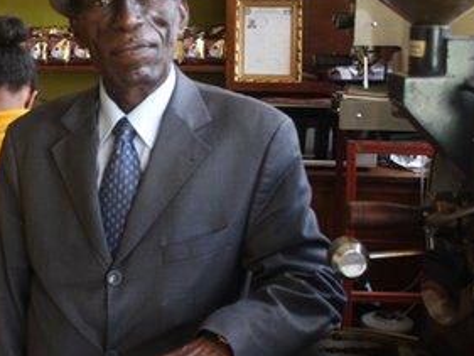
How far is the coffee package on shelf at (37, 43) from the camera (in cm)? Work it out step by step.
Opposite edges: (39, 28), (37, 62)
Actual span ≈ 15.7 cm
Apparent span = sqrt((39 - 37)^2 + (62 - 28)^2) = 34 px
Focal length ≈ 830 px
Distance = focal length * actual span / apparent span = 830 * 15.7 / 34 = 383.3 cm
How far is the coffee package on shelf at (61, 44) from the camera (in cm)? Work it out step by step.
Opposite edges: (59, 28), (60, 63)
Actual span ≈ 15.8 cm
Apparent span = sqrt((60 - 59)^2 + (63 - 28)^2) = 35 px
Distance = focal length * actual span / apparent span = 830 * 15.8 / 35 = 374.7 cm
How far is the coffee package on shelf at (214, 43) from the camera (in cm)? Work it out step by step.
Opposite edges: (216, 25), (216, 61)
Actual span ≈ 16.0 cm
Apparent span = 61 - 25 = 36 px
Distance = focal length * actual span / apparent span = 830 * 16.0 / 36 = 368.9 cm
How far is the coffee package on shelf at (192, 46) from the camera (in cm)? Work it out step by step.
Opposite edges: (192, 26), (192, 61)
Actual span ≈ 15.5 cm
Apparent span = 61 - 26 = 35 px
Distance = focal length * actual span / apparent span = 830 * 15.5 / 35 = 367.6 cm
